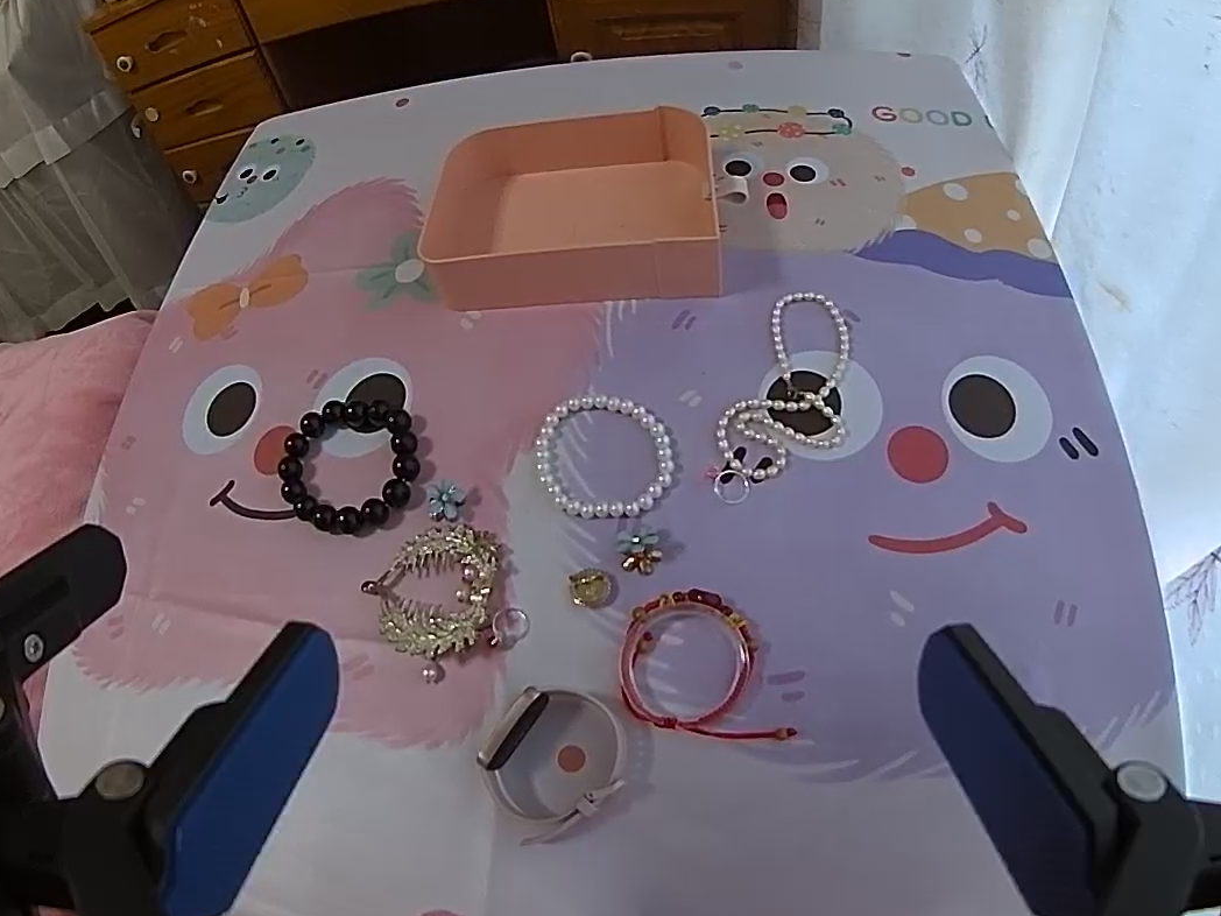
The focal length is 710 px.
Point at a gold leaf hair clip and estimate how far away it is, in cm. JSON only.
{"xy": [440, 592], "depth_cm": 34.3}
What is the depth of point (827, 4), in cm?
59.0
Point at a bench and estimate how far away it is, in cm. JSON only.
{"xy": [1035, 648], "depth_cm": 28.9}
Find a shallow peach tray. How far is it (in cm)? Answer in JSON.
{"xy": [569, 269], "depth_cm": 40.0}
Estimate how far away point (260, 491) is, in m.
0.39
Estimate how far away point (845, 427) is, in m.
0.36
